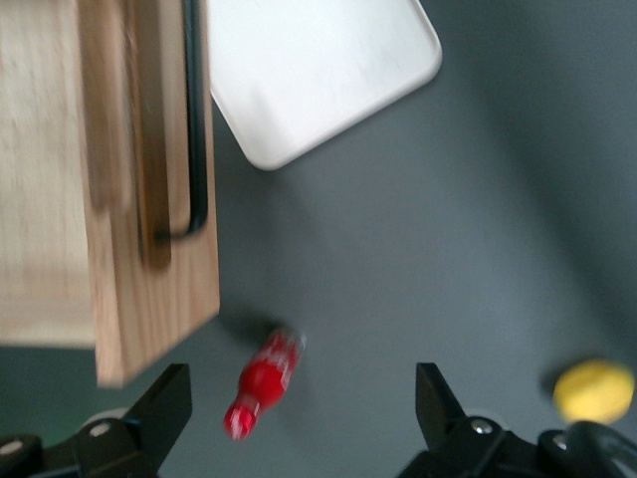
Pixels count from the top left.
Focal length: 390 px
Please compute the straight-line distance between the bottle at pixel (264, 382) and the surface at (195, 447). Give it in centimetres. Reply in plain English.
That's roughly 28.1 cm.
